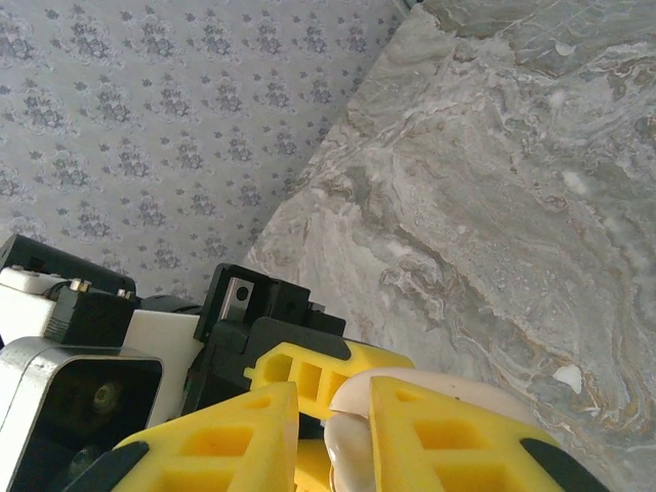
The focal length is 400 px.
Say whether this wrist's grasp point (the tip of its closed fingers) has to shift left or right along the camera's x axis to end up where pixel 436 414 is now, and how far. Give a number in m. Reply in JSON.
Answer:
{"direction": "right", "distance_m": 0.018}

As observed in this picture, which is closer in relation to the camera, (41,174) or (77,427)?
(77,427)

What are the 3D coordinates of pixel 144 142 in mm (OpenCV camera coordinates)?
(-287, -158, 615)

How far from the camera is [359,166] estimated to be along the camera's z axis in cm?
60.5

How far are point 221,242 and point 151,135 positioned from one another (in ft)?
0.720

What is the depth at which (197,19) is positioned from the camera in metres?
0.588

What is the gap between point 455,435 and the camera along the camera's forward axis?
0.071 metres

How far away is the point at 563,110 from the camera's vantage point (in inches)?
16.22

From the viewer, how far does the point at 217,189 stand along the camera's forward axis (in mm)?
699

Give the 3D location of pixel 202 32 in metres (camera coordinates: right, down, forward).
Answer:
(-0.192, -0.321, 0.598)

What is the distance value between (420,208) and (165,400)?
388 mm

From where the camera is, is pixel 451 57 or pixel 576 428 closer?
pixel 576 428

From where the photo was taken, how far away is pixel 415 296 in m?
0.437

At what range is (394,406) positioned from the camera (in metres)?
0.075

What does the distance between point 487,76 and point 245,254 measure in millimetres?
507

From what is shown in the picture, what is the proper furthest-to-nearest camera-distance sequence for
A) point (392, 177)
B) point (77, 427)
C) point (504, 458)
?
point (392, 177), point (77, 427), point (504, 458)

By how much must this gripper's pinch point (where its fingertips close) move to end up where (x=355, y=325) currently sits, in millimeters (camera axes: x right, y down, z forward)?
(29, 59, 382)

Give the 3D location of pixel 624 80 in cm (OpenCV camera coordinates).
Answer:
(28.3, -15.9, 38.1)

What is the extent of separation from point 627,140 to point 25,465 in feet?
1.496

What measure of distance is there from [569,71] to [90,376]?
50.5 centimetres

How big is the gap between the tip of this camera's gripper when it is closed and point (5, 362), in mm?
101

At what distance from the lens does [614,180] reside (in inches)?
13.70

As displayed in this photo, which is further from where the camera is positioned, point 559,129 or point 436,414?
point 559,129

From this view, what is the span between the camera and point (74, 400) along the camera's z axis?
12.0 centimetres

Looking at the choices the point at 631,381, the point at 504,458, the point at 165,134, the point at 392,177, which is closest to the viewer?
the point at 504,458

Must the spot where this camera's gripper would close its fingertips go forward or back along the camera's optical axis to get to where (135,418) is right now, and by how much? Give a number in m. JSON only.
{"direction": "forward", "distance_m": 0.044}

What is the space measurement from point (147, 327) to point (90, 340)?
0.068 ft
